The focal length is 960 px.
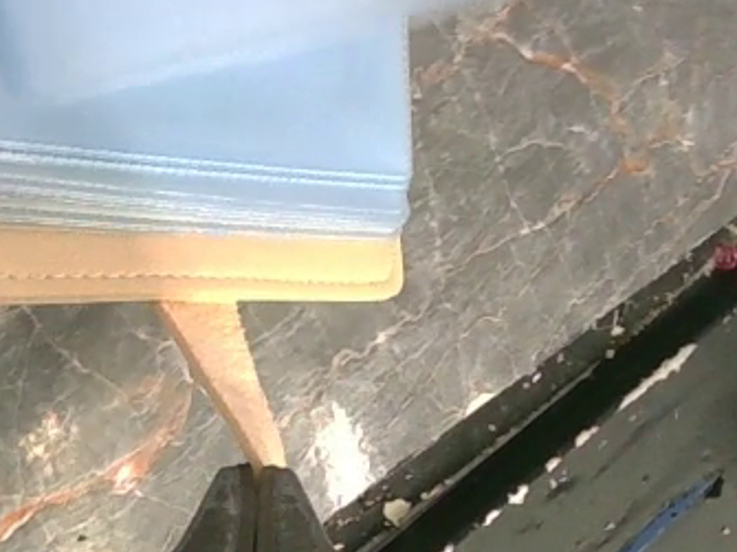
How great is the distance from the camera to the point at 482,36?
9.26 inches

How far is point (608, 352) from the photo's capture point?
0.31m

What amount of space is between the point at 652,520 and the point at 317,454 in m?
0.17

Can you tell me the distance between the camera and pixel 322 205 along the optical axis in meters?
0.16

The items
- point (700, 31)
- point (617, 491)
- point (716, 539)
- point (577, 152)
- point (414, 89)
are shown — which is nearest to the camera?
point (414, 89)

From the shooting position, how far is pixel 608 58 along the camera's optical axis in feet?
0.89

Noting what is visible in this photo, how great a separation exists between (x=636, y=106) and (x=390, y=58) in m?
0.14

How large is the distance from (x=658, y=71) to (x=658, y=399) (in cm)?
10.8

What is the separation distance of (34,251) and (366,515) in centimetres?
14.0

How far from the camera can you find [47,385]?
0.17 meters

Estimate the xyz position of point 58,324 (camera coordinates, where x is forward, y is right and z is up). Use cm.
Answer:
(17.1, -5.7, -0.9)

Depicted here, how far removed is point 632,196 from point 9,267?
0.685 feet

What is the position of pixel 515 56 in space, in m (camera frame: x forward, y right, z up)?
(0.244, 0.035, 0.053)

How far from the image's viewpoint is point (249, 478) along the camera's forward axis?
5.42 inches

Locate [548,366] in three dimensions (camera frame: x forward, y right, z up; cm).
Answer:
(28.9, 5.3, -2.7)

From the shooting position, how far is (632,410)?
0.32 m

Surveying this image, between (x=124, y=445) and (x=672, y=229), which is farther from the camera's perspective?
(x=672, y=229)

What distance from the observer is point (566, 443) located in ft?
0.98

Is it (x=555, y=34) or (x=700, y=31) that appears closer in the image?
(x=555, y=34)

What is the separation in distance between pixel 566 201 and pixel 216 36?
0.496 feet

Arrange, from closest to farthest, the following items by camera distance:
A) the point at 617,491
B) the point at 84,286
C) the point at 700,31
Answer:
the point at 84,286
the point at 700,31
the point at 617,491

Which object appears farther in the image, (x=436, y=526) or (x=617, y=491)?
(x=617, y=491)

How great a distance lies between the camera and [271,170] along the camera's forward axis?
0.497 ft
